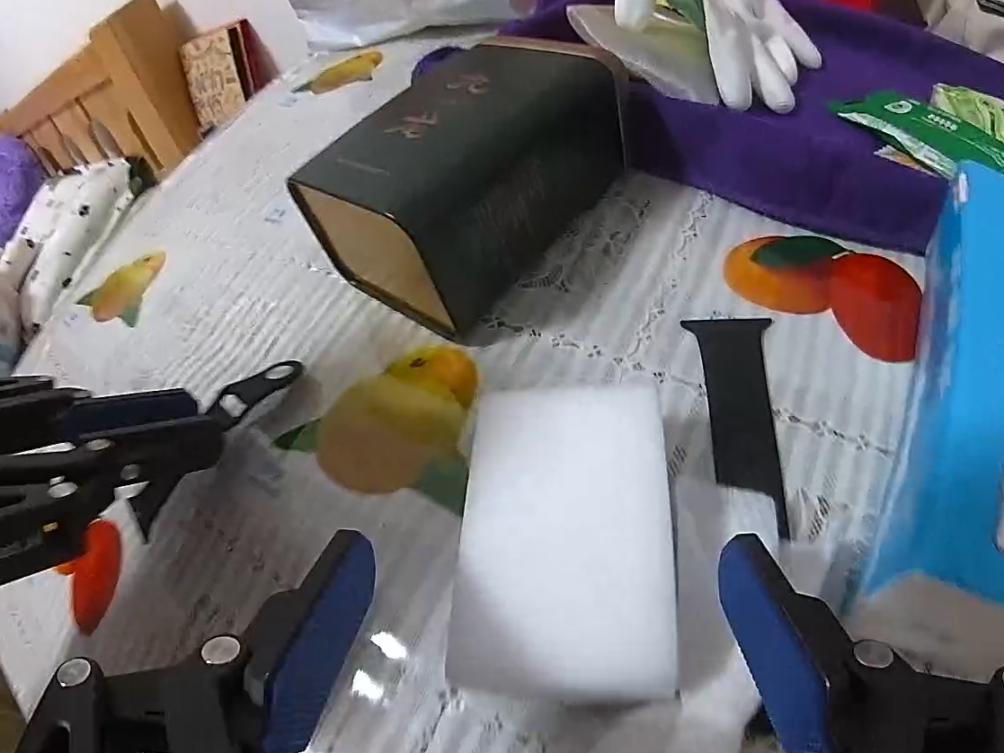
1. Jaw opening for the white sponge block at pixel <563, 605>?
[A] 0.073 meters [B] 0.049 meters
[B] 0.049 meters
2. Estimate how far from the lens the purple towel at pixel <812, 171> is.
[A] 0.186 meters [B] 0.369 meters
[A] 0.186 meters
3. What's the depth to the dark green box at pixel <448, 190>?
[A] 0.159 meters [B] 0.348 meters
[A] 0.159 meters
